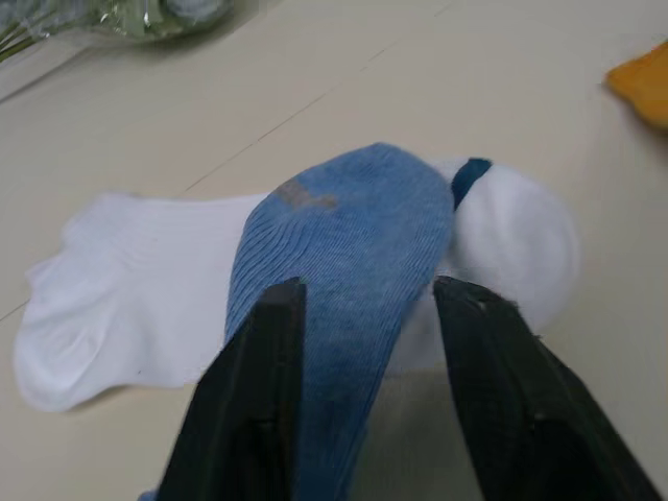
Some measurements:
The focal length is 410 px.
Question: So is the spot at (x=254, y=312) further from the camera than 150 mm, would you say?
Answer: nope

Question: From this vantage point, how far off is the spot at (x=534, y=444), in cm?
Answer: It's about 6.0 cm away.

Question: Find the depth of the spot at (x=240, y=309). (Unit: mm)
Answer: Depth: 120 mm.

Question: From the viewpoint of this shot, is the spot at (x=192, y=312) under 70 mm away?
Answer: nope

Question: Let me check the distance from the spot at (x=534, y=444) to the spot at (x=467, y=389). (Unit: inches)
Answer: roughly 0.8 in

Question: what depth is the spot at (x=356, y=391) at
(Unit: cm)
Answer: I'd say 9.8 cm.

